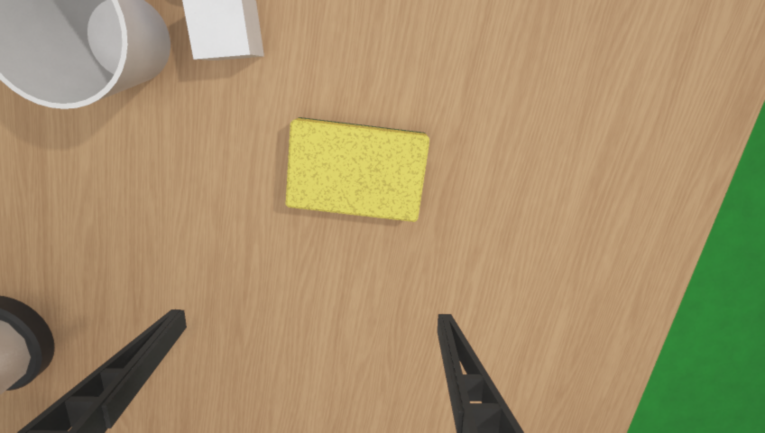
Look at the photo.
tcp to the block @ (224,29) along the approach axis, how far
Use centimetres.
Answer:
21.9 centimetres along the approach axis.
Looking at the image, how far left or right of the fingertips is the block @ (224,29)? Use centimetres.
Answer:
Roughly 8.8 centimetres to the left for the block @ (224,29).
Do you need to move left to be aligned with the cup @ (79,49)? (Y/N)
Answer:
Y.
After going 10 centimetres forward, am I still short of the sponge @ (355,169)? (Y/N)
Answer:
Y.
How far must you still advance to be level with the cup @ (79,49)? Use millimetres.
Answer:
The cup @ (79,49) is 243 millimetres ahead.
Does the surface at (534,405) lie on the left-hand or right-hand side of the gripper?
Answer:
Easy: right.
